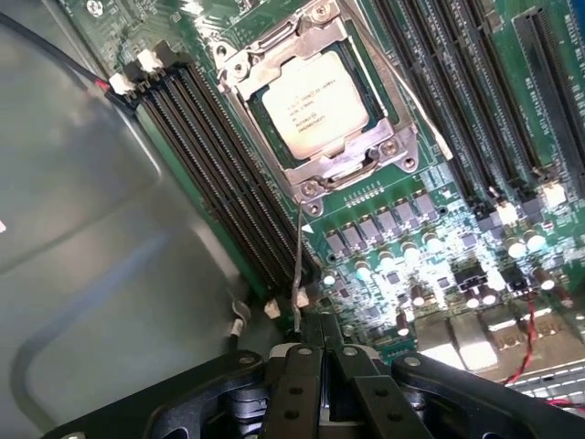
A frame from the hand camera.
How far away from the viewer does the spot at x=266, y=351 sit?
1) 0.22 meters 2) 1.05 meters 3) 0.37 meters 4) 0.63 meters
1
Does the spot at x=455, y=263 lie beyond 0.43 meters of the camera?
1) Yes 2) No
2
Let me know the depth of the spot at x=223, y=251.
1) 0.44 meters 2) 0.23 meters
2
